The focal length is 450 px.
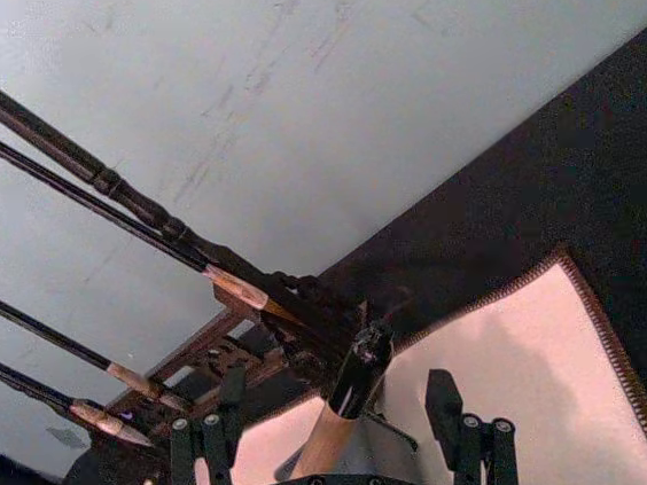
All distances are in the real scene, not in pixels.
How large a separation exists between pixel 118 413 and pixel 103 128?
24.5 centimetres

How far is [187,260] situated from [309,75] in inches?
7.25

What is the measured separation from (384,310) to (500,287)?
96 mm

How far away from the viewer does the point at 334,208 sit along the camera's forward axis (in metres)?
0.419

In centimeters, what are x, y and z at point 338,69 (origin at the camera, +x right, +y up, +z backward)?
(1.2, 13.0, -33.7)

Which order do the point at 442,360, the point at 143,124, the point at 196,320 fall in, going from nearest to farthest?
the point at 442,360
the point at 143,124
the point at 196,320

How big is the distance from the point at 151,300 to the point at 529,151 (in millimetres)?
431

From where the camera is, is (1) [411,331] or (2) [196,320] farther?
(2) [196,320]

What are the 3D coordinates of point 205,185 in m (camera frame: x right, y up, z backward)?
(-0.109, 0.053, -0.417)

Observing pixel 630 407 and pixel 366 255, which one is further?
pixel 366 255

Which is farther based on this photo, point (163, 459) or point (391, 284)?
point (163, 459)

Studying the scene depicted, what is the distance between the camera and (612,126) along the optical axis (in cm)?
26.3

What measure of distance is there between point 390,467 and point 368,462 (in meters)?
0.012

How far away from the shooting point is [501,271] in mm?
267

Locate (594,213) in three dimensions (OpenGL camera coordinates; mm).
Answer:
(143, 15, -238)

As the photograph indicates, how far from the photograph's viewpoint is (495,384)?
0.739 ft

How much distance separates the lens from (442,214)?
34.9 cm

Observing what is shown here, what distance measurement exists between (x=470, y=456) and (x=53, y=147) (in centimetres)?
21.8

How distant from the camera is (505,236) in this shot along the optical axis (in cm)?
28.0

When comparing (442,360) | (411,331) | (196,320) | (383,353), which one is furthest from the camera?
(196,320)

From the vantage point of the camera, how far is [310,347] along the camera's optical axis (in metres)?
0.263

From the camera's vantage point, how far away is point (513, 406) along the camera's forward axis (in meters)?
0.212

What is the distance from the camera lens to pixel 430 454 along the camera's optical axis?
0.229m
